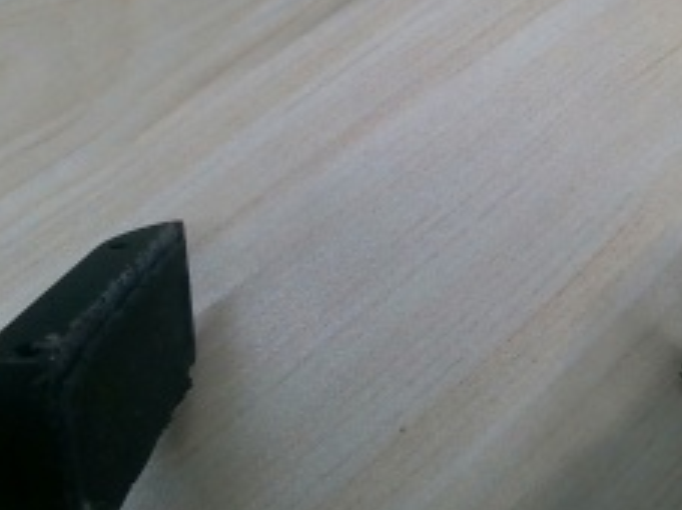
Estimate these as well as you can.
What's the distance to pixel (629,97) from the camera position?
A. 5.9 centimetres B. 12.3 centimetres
B.
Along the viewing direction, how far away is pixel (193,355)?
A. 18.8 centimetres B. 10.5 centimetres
B.
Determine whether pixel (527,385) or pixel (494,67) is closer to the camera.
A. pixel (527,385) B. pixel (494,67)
A.
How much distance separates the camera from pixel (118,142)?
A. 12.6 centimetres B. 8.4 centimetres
A.
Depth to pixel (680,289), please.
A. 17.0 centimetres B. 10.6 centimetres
B.
